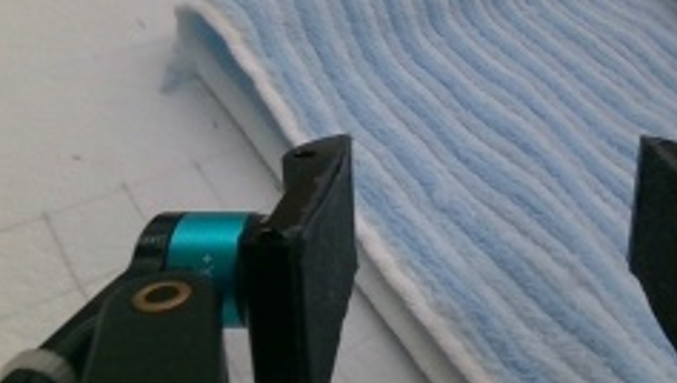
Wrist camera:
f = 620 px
<question>delta depth the surface at column 309, row 107 vs the surface at column 669, row 241?
Options: 0.239 metres | 0.486 metres | 0.058 metres | 0.118 metres</question>
<answer>0.118 metres</answer>
<question>delta depth the surface at column 127, row 35 vs the surface at column 367, row 204?
Options: 0.148 metres | 0.059 metres | 0.093 metres | 0.037 metres</question>
<answer>0.037 metres</answer>
<question>how about the surface at column 41, row 41, is it farther than 0.09 metres from the camera
Options: No | Yes</question>
<answer>Yes</answer>
